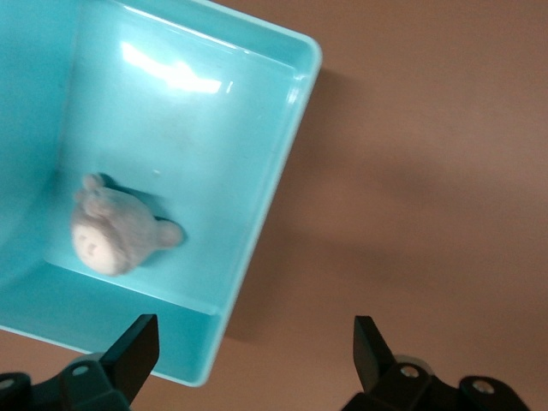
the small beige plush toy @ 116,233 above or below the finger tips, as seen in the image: above
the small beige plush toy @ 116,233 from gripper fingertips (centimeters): 20.0
